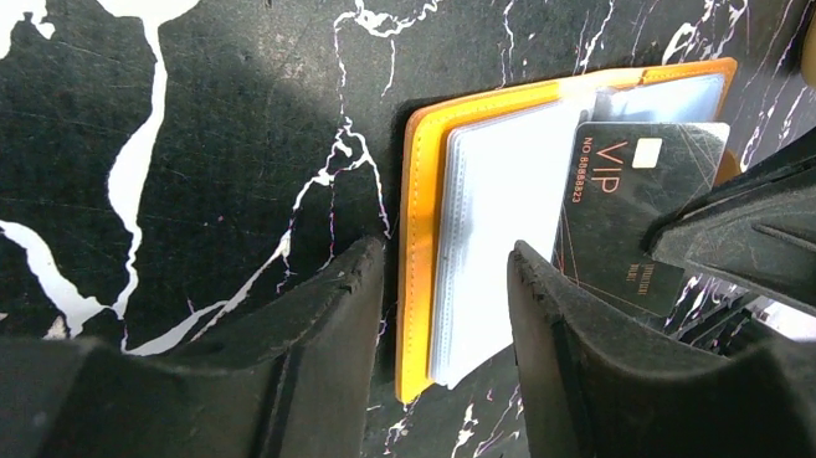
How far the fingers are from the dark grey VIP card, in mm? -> 82
